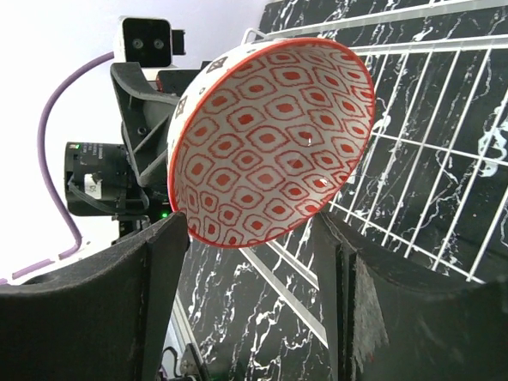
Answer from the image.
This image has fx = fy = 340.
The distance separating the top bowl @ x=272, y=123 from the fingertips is 8 cm.
